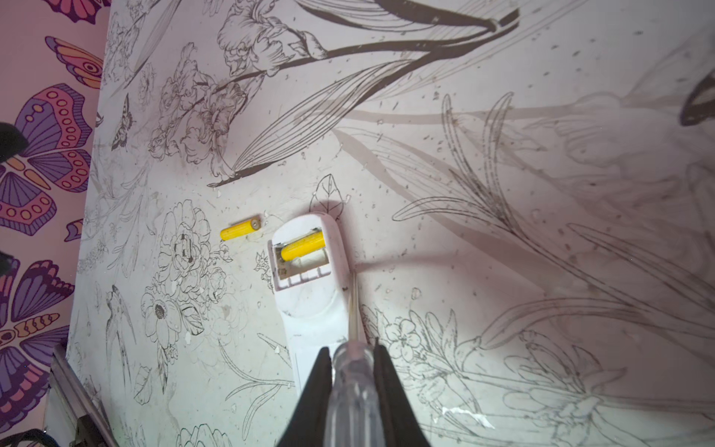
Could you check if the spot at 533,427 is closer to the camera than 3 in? No.
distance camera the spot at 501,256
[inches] It's 4.9 in away.
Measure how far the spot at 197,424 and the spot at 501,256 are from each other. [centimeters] Around 30.4 cm, point to point.
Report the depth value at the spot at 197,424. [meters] The camera is 0.243 m from the spot at 197,424.
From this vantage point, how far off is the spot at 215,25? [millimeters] It's 272 mm away.
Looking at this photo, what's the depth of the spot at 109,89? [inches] Roughly 17.0 in from the viewpoint.
